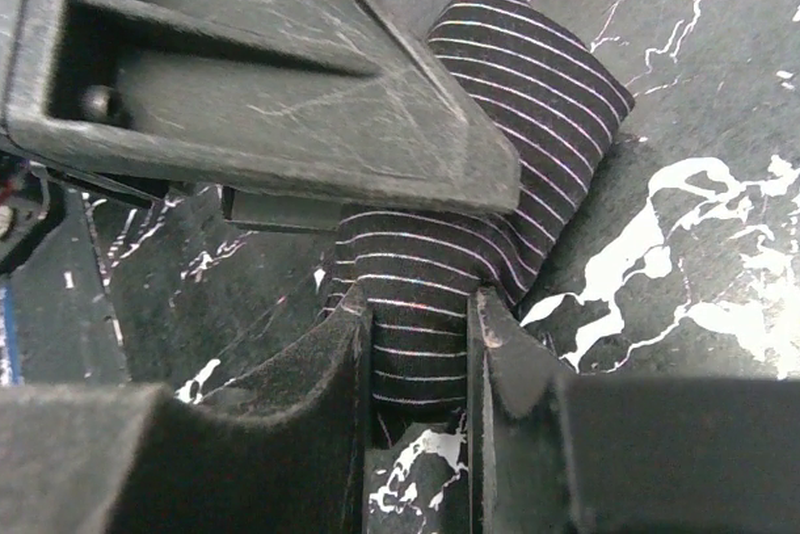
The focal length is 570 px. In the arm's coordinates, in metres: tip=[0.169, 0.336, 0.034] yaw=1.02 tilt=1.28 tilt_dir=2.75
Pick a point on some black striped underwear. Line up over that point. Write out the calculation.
Black striped underwear: pixel (419, 257)
Spot straight below the gripper: (426, 292)
Offset right in the image: about 0.014 m
Offset up in the image: about 0.000 m
Image right, in the arm's axes = (cos(yaw), sin(yaw)) = (cos(1.02), sin(1.02)) = (0.523, 0.852)
Image up, in the arm's axes = (-sin(yaw), cos(yaw)) = (-0.852, 0.523)
Move = offset right * image right + offset up * image up = 0.014 * (0.523, 0.852) + 0.000 * (-0.852, 0.523) = (0.007, 0.012) m
Target = tip + move = (0.169, 0.336) + (0.007, 0.012) = (0.176, 0.348) m
Length of the move = sqrt(0.007^2 + 0.012^2) = 0.014 m
Lined up before the move (within 0.02 m)? 0.014 < 0.02, so yes
